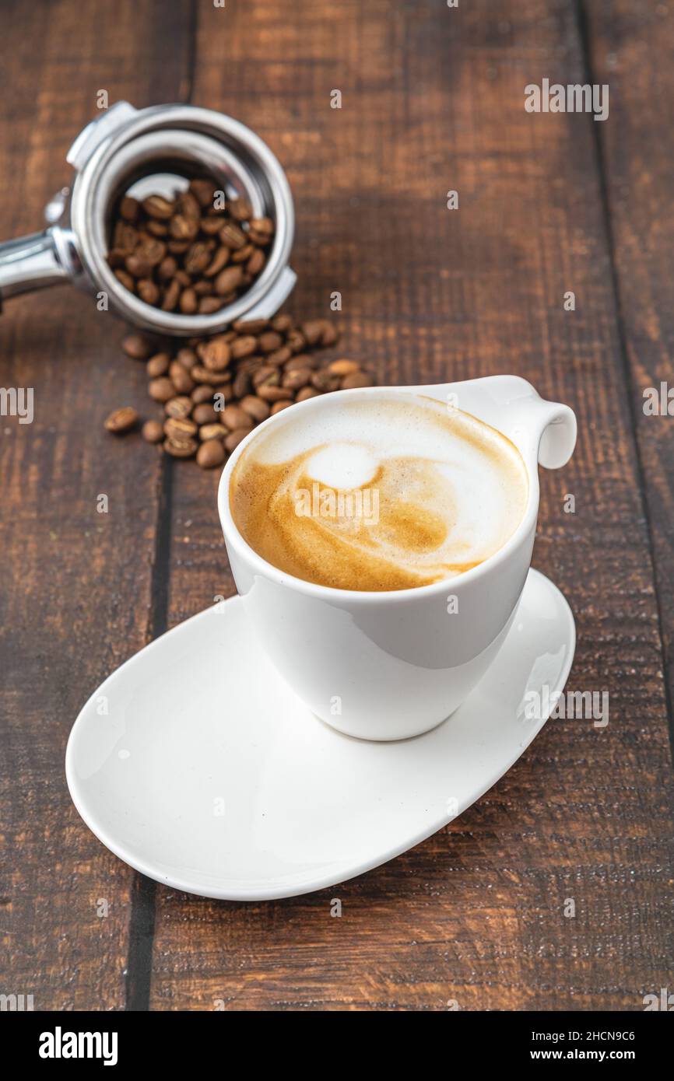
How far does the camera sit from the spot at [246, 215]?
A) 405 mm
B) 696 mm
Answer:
B) 696 mm
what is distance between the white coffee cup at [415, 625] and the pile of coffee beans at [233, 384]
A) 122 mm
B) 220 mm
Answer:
B) 220 mm
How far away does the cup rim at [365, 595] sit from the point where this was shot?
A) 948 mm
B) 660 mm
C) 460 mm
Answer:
C) 460 mm
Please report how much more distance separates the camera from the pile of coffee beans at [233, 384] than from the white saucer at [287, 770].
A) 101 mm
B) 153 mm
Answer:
B) 153 mm
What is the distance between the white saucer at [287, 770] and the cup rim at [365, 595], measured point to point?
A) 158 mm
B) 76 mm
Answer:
B) 76 mm
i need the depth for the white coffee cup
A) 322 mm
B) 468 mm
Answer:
B) 468 mm
